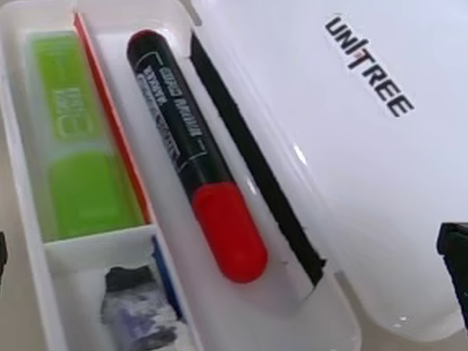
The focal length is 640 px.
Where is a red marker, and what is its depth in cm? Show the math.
Location: (216, 199)
Edge pixels: (175, 166), (216, 147)
Size in pixels = √((216 − 175)² + (166 − 147)²) = 45 px
Physical size ≈ 1.7 cm
Depth = focal length × physical size ÷ size in pixels = 640 × 1.7 ÷ 45 = 24.2 cm
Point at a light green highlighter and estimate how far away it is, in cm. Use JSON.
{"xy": [90, 187], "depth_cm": 22.3}
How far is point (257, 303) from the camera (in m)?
0.207
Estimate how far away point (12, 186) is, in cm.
23.8
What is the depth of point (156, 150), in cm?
25.6
